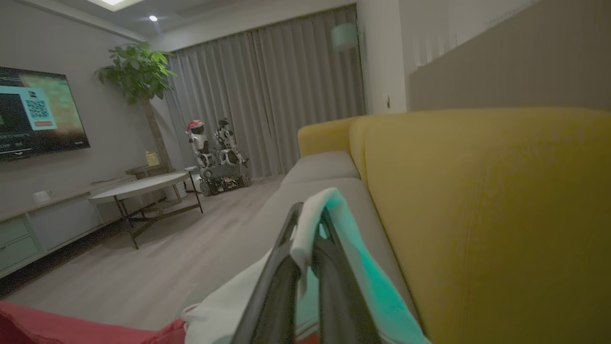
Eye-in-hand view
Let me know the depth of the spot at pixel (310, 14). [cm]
Estimated at 308.1 cm.
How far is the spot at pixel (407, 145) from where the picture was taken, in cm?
About 59.5 cm from the camera.
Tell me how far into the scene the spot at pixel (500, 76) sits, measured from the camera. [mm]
About 610 mm from the camera.
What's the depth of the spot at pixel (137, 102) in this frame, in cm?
The spot at pixel (137, 102) sits about 310.4 cm away.
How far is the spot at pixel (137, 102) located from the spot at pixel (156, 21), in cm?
About 113.7 cm apart.
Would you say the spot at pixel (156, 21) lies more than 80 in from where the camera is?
Yes.
